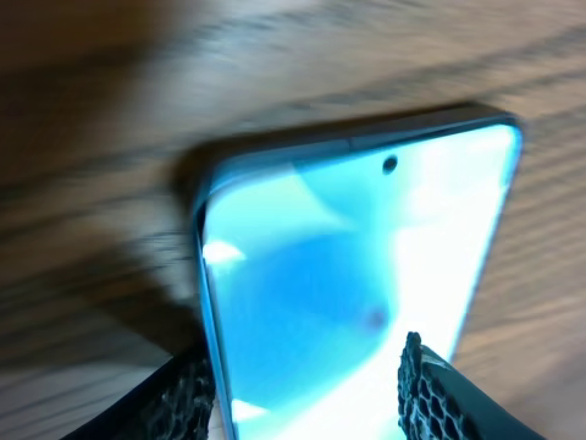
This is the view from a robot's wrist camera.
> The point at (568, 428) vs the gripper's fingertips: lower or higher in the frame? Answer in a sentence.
In the frame, the point at (568, 428) appears lower than the gripper's fingertips.
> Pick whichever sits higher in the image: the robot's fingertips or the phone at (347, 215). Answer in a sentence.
The phone at (347, 215) is higher in the image.
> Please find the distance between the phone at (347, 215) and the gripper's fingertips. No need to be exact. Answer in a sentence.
The Euclidean distance from the gripper fingertips to the phone at (347, 215) is 0.04 metres.
